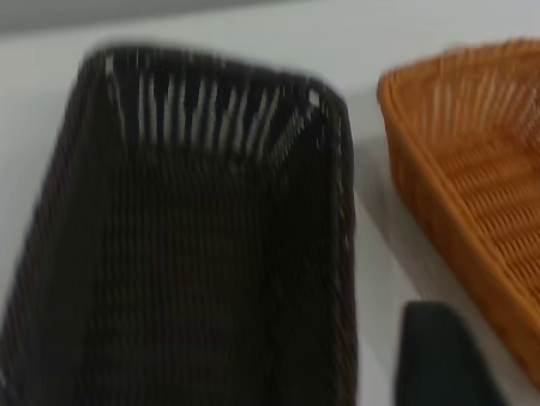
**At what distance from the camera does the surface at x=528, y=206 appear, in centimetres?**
66

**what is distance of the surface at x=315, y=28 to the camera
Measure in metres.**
0.76

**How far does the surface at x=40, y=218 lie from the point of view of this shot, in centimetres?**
46

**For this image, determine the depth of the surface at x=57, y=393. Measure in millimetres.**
461

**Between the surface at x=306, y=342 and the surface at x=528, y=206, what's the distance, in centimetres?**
28

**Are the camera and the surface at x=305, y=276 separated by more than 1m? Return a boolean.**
false

